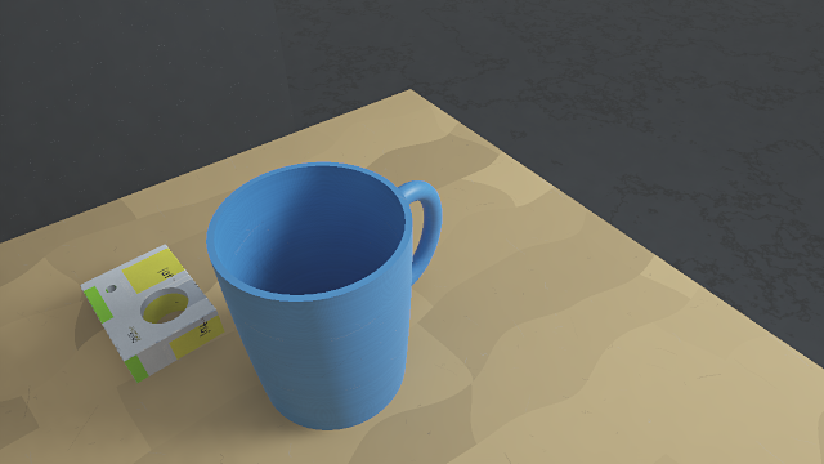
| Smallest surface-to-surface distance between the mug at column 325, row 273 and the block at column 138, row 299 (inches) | 1.1 |
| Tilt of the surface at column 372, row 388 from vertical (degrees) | 3 |
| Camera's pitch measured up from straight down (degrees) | 47 |
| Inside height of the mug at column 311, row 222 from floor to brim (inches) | 3.9 |
